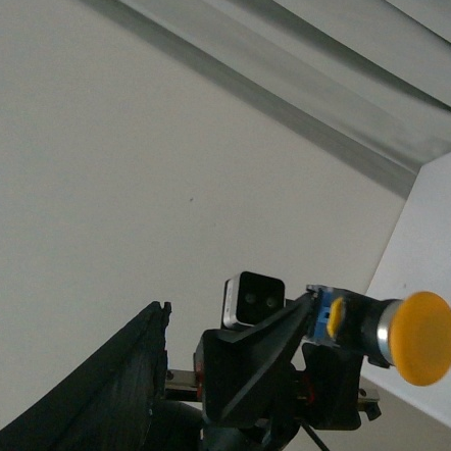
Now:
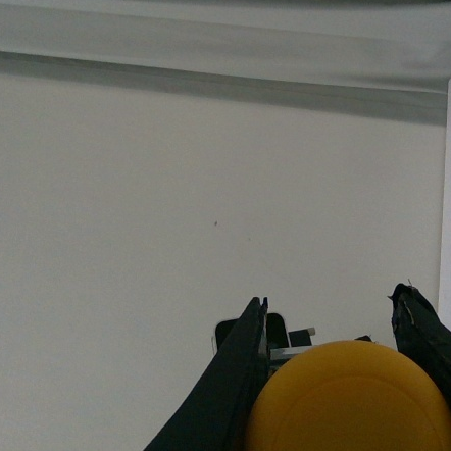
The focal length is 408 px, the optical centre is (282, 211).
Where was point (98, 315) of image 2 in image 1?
[49, 238]
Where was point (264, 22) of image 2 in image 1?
[308, 60]
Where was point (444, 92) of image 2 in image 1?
[415, 173]
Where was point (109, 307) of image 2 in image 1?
[63, 235]
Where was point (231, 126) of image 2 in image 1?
[237, 124]
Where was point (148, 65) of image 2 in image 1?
[190, 43]
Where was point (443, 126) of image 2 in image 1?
[404, 198]
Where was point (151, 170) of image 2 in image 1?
[153, 131]
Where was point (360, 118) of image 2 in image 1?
[343, 165]
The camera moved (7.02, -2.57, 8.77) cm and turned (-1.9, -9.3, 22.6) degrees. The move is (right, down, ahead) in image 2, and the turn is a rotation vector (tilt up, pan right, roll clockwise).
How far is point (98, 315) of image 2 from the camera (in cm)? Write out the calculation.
In image 1: (49, 238)
Lens distortion: small
Corrected for the turn = (49, 238) rotated by (1.9, 9.3, -22.6) degrees = (152, 292)
Parallax in x = 152 − 98 = 54 px
Pixels from centre = 152 − 282 = -130 px
Depth = (focal length × move right − pixels from centre × move ahead) / parallax = (408 × 7.02 − (-130) × 8.77) / 54 = (2864.16 − (-1140.1)) / 54 = 4004.26 / 54 = 74.2 cm
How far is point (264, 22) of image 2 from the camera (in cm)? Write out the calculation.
In image 1: (308, 60)
Lens distortion: small
Corrected for the turn = (308, 60) rotated by (1.9, 9.3, -22.6) degrees = (310, 31)
Parallax in x = 310 − 264 = 46 px
Pixels from centre = 310 − 282 = 28 px
Depth = (focal length × move right − pixels from centre × move ahead) / parallax = (408 × 7.02 − 28 × 8.77) / 46 = (2864.16 − 245.56) / 46 = 2618.6 / 46 = 56.9 cm
